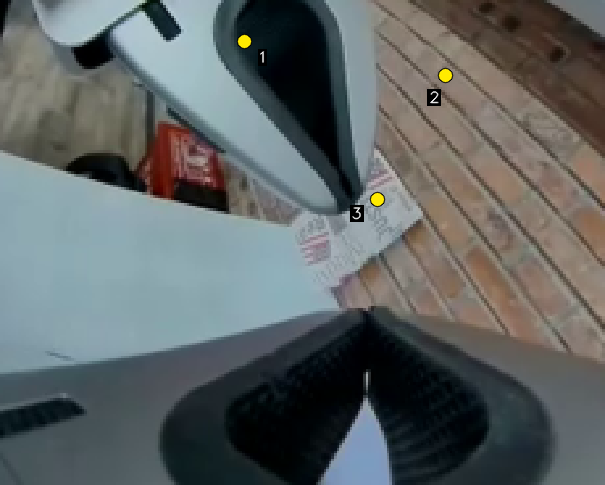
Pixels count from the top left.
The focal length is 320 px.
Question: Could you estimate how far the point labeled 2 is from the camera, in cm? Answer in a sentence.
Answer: The camera is 56 cm from the point labeled 2.

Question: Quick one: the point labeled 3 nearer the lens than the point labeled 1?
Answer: no

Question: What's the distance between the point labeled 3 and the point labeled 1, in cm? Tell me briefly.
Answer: Around 51 cm, point to point.

